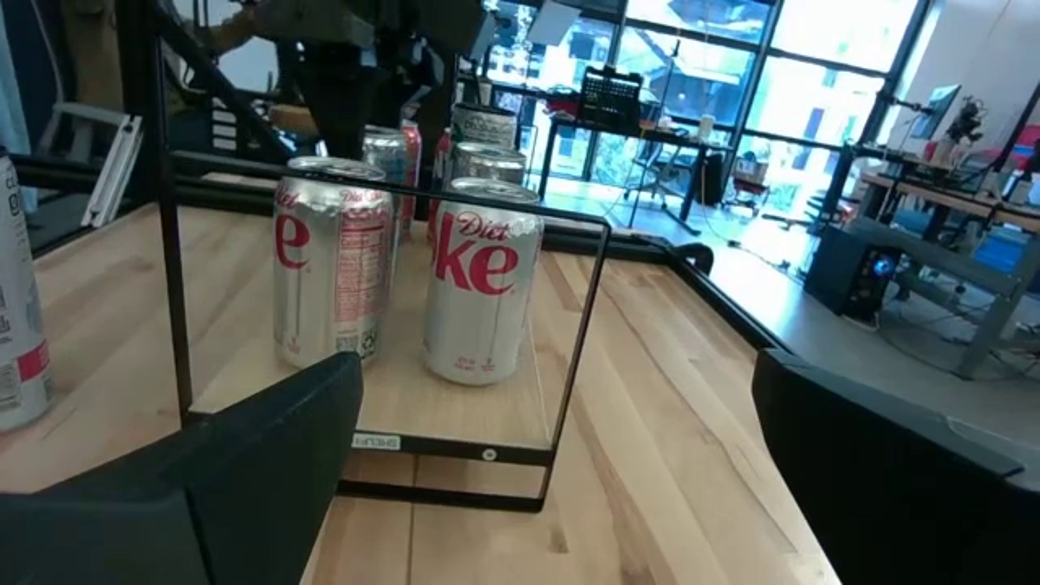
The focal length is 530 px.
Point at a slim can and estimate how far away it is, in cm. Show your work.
Position in the image: (489, 238)
Endpoints: (430, 288), (526, 303)
Apparent size = sqrt((526 - 430)**2 + (303 - 288)**2) = 97 px
True size ~ 6.0 cm
Distance from the camera = focal length * true size / apparent size = 530 * 6.0 / 97 = 32.8 cm
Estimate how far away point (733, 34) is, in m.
3.869
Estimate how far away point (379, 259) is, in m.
0.314
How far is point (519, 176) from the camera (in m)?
0.371
